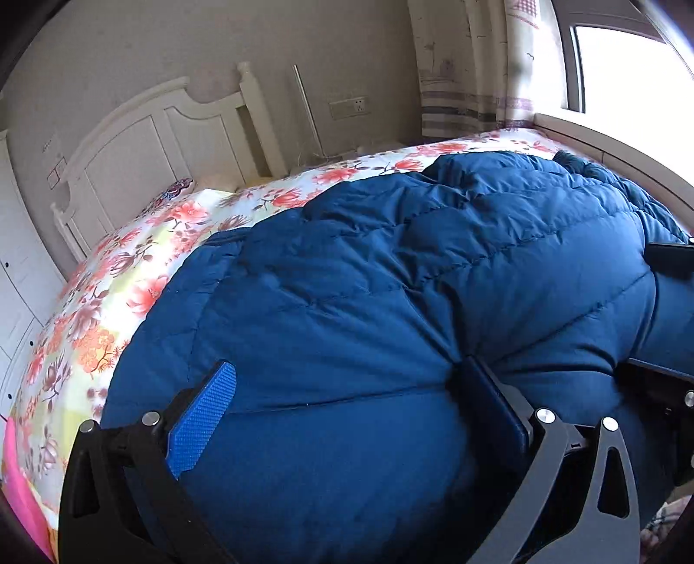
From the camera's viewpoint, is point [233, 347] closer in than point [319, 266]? yes
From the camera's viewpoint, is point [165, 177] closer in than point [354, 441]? no
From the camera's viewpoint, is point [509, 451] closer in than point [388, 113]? yes
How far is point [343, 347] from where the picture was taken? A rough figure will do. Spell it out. twelve centimetres
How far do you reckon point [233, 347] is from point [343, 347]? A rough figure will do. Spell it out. six centimetres
